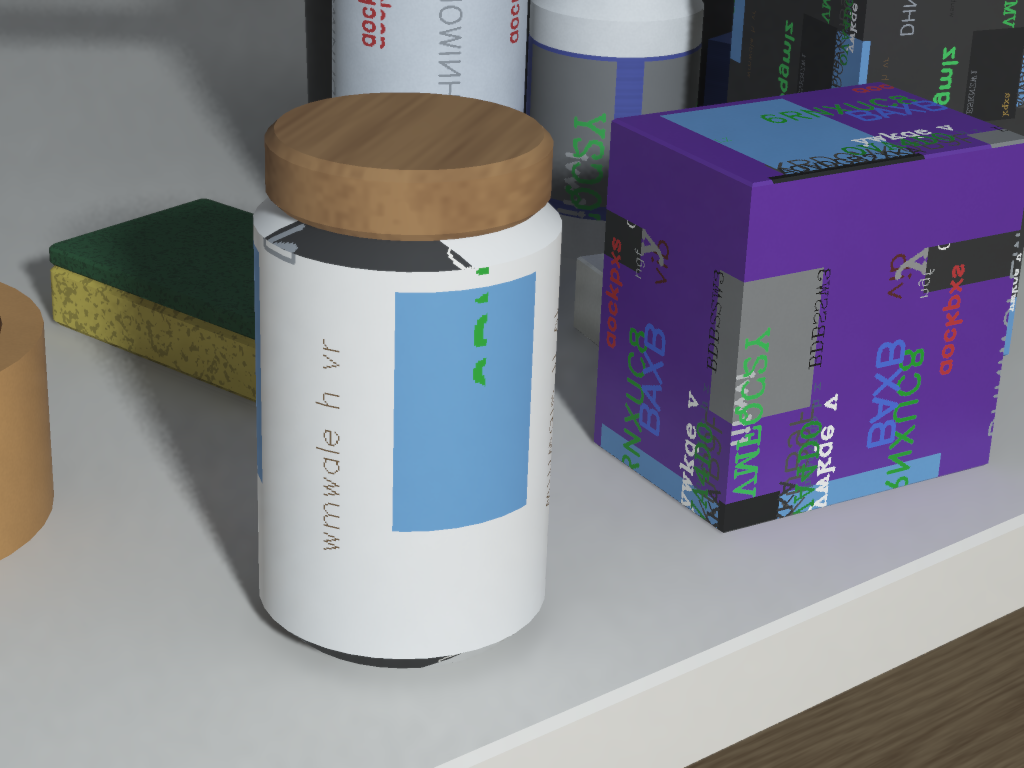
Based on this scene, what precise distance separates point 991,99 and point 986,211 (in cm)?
8.1

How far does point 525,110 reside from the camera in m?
0.749

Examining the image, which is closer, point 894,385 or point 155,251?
point 894,385

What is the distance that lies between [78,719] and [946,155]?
251 mm

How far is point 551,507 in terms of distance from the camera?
541 millimetres

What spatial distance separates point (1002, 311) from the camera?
21.78 inches

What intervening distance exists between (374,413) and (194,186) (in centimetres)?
35.7

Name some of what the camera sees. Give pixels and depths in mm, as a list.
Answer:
- box (804, 297): 514 mm

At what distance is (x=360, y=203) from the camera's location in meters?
0.420

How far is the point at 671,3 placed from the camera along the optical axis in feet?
2.245

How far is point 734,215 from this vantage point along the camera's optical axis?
50.1cm

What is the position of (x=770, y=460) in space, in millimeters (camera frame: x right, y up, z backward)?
(65, -19, -529)

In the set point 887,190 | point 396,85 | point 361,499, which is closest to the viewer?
point 361,499

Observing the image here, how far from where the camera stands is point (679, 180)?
518 mm

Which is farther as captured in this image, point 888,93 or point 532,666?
point 888,93

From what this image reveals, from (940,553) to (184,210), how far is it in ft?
0.895

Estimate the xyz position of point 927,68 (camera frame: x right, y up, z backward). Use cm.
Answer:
(11.8, 8.9, -59.2)

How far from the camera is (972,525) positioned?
53.9 cm
